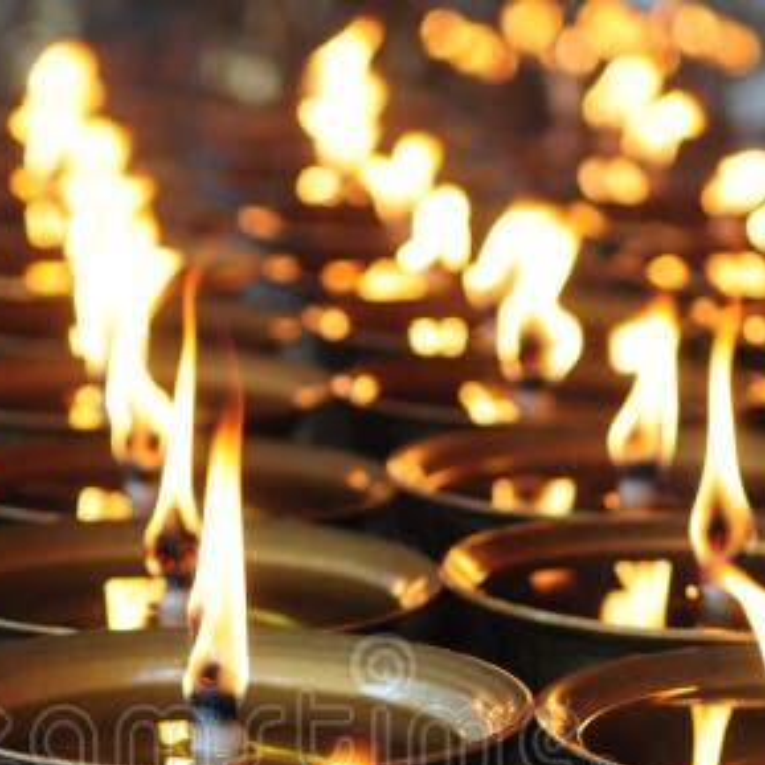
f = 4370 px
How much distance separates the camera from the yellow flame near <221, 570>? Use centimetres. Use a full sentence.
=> The yellow flame near <221, 570> lies at roughly 65 cm from the camera.
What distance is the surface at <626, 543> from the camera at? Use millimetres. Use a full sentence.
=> The surface at <626, 543> is at a depth of 789 mm.
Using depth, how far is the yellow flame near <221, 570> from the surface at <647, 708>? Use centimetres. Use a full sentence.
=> The actual distance between the yellow flame near <221, 570> and the surface at <647, 708> is close to 7 cm.
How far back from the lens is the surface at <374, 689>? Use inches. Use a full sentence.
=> The camera is separated from the surface at <374, 689> by 27 in.
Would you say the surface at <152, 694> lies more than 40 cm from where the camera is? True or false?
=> true
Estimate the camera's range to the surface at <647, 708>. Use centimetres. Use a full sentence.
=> From where the picture was taken, the surface at <647, 708> is about 68 cm away.
